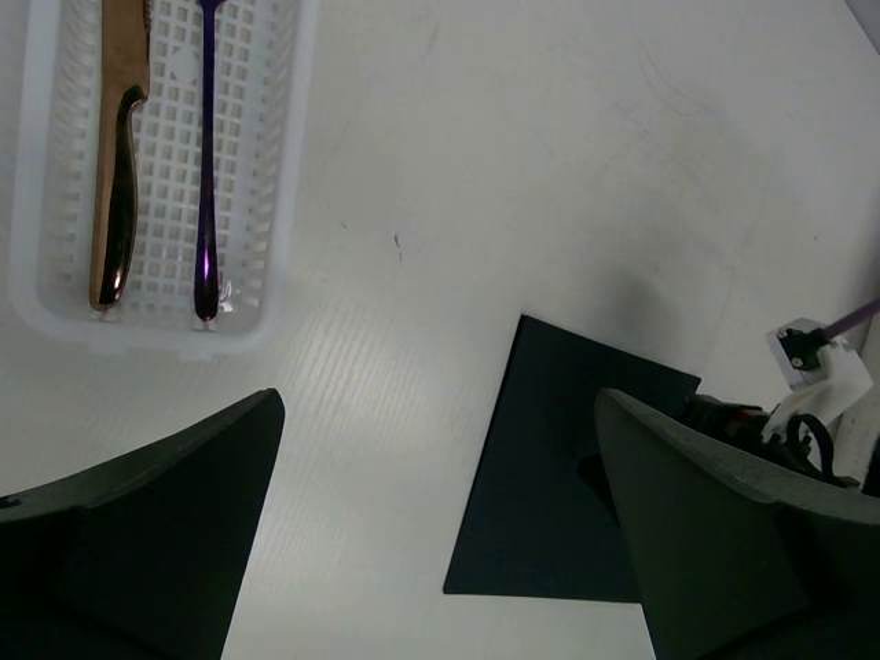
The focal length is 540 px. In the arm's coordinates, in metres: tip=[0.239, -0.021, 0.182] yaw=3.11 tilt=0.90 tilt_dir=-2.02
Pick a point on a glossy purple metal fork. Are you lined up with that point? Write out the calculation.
Glossy purple metal fork: pixel (206, 294)
Where the gripper would land if it went straight down: (300, 346)
Gap right in the image ≈ -0.049 m
Gap up in the image ≈ 0.028 m
Image right, in the arm's axes = (cos(yaw), sin(yaw)) = (cos(3.11), sin(3.11)) = (-1.000, 0.032)
Image up, in the arm's axes = (-sin(yaw), cos(yaw)) = (-0.032, -1.000)
Move = gap right · image right + gap up · image up = -0.049 · (-1.000, 0.032) + 0.028 · (-0.032, -1.000) = (0.048, -0.030) m
Goal = tip + move = (0.239, -0.021) + (0.048, -0.030) = (0.287, -0.051) m
Distance to move = √(0.048² + (-0.030)²) = 0.057 m
Lined up (within 0.02 m)? 0.057 ≥ 0.02, so no
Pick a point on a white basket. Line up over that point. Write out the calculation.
White basket: pixel (264, 35)
Where the gripper would land if it went straight down: (300, 346)
Gap right in the image ≈ -0.017 m
Gap up in the image ≈ 0.164 m
Image right, in the arm's axes = (cos(yaw), sin(yaw)) = (cos(3.11), sin(3.11)) = (-1.000, 0.032)
Image up, in the arm's axes = (-sin(yaw), cos(yaw)) = (-0.032, -1.000)
Move = gap right · image right + gap up · image up = -0.017 · (-1.000, 0.032) + 0.164 · (-0.032, -1.000) = (0.012, -0.165) m
Goal = tip + move = (0.239, -0.021) + (0.012, -0.165) = (0.251, -0.186) m
Distance to move = √(0.012² + (-0.165)²) = 0.165 m
Already lined up (within 0.02 m)? 0.165 ≥ 0.02, so no
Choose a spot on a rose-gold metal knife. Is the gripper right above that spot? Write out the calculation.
Rose-gold metal knife: pixel (120, 44)
Where the gripper would land if it went straight down: (300, 346)
Gap right in the image ≈ -0.082 m
Gap up in the image ≈ 0.144 m
Image right, in the arm's axes = (cos(yaw), sin(yaw)) = (cos(3.11), sin(3.11)) = (-1.000, 0.032)
Image up, in the arm's axes = (-sin(yaw), cos(yaw)) = (-0.032, -1.000)
Move = gap right · image right + gap up · image up = -0.082 · (-1.000, 0.032) + 0.144 · (-0.032, -1.000) = (0.077, -0.147) m
Goal = tip + move = (0.239, -0.021) + (0.077, -0.147) = (0.316, -0.168) m
Distance to move = √(0.077² + (-0.147)²) = 0.166 m
Lined up (within 0.02 m)? 0.166 ≥ 0.02, so no
